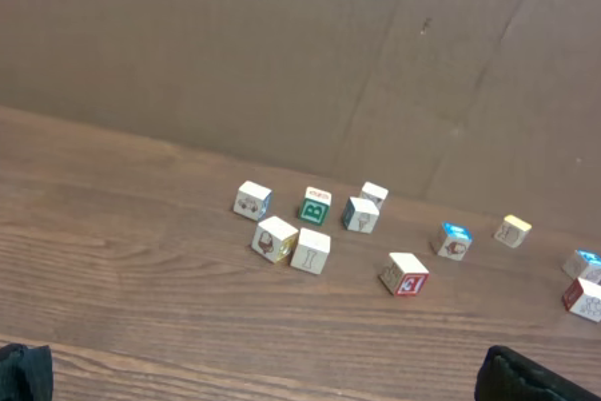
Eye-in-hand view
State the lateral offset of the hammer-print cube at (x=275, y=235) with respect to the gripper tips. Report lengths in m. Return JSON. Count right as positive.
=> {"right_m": 0.028}
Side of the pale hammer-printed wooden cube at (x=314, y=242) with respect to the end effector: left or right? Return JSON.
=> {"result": "right"}
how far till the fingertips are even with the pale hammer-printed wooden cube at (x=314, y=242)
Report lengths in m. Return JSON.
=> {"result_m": 0.289}
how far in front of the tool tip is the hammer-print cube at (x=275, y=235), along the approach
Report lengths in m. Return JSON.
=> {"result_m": 0.288}
